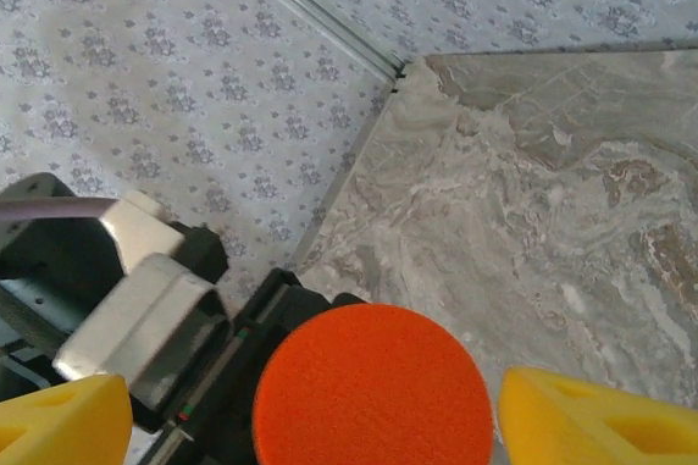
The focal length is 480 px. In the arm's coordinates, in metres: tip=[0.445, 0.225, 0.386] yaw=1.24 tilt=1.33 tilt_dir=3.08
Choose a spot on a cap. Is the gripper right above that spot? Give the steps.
Cap: pixel (372, 408)
Going straight down, the gripper lands at: (350, 405)
Offset right in the image ≈ 0.002 m
Offset up in the image ≈ 0.000 m
Image right, in the arm's axes = (cos(yaw), sin(yaw)) = (cos(1.24), sin(1.24)) = (0.325, 0.946)
Image up, in the arm's axes = (-sin(yaw), cos(yaw)) = (-0.946, 0.325)
Move = offset right × image right + offset up × image up = 0.002 × (0.325, 0.946) + 0.000 × (-0.946, 0.325) = (0.001, 0.002) m
Goal = tip + move = (0.445, 0.225) + (0.001, 0.002) = (0.446, 0.227) m
Distance to move = √(0.001² + 0.002²) = 0.002 m
Lined up (within 0.02 m)? 0.002 < 0.02, so yes
